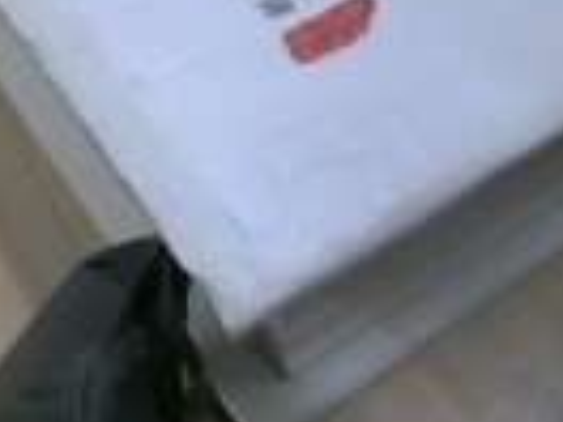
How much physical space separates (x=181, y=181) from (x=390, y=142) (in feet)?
0.059

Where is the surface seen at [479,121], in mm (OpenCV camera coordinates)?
(17, -8, 81)

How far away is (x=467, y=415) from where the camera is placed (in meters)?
0.108

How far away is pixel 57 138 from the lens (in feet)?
0.438

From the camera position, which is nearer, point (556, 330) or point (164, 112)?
point (164, 112)

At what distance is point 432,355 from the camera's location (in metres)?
0.113

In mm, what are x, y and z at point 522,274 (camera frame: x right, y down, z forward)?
(31, 8, 118)

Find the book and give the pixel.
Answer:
(292, 317)

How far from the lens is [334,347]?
10.9 cm

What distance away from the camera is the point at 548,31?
8.6 cm

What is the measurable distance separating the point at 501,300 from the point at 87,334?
6.0 cm

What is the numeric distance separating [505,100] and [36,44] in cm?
4.3

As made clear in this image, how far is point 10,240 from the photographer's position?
0.410 feet

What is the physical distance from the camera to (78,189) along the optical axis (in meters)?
0.129

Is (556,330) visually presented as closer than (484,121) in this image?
No

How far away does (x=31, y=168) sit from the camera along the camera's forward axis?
0.430 ft
